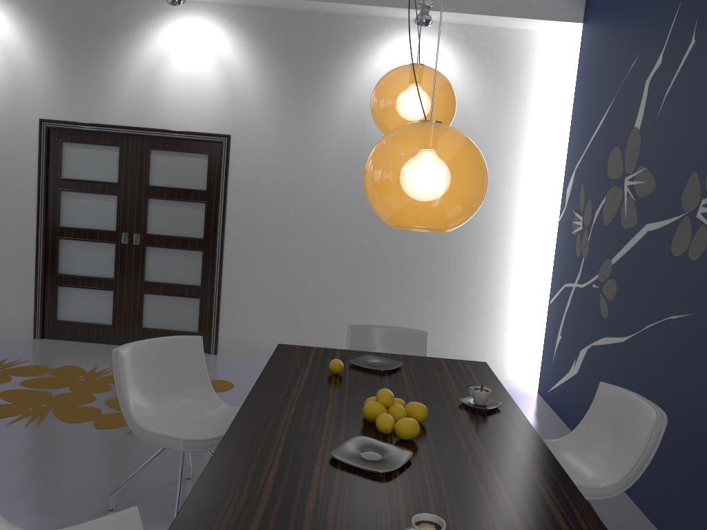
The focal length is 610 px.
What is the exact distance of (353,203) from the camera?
563 cm

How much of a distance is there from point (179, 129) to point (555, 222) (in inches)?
139

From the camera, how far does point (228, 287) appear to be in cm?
574

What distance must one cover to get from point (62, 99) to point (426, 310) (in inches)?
152

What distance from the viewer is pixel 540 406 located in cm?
511

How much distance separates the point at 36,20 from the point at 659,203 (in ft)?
17.5

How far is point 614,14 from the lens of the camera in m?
4.44

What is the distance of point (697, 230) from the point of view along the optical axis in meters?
3.10

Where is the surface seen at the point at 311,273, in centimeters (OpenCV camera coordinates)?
(-40, 8, 571)

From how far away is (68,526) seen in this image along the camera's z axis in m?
2.80

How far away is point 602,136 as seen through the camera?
448 cm

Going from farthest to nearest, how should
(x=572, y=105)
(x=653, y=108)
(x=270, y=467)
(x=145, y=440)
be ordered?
(x=572, y=105) > (x=653, y=108) > (x=145, y=440) > (x=270, y=467)

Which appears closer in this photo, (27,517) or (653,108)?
(27,517)

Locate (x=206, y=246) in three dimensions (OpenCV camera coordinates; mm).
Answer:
(-1378, -178, 5725)

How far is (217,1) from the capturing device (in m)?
5.40

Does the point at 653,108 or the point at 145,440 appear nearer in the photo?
the point at 145,440

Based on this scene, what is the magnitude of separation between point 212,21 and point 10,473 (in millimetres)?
4013

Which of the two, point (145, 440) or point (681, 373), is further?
point (681, 373)

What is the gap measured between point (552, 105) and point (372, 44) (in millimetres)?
1705

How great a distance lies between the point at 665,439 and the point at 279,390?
6.91ft

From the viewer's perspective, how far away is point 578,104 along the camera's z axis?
200 inches

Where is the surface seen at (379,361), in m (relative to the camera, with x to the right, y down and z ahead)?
(0.13, 0.49, 3.09)

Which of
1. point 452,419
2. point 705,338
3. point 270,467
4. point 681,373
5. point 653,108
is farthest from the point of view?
point 653,108
